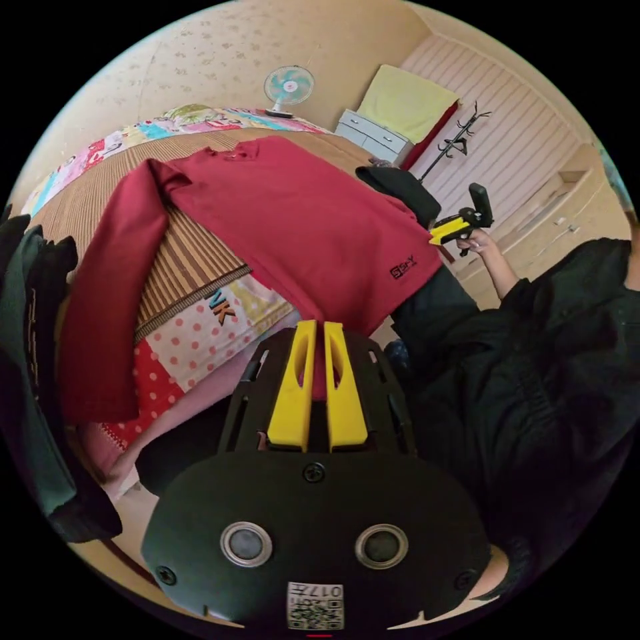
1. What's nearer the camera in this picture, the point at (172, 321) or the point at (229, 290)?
The point at (172, 321)
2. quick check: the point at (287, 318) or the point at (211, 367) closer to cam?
The point at (211, 367)
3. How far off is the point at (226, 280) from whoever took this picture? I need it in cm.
40.6 cm
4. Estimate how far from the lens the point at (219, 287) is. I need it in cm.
39.4 cm
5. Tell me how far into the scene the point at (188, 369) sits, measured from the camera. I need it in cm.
32.3 cm
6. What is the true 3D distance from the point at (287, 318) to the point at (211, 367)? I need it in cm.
22.0 cm
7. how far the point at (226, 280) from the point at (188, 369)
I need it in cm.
21.9 cm
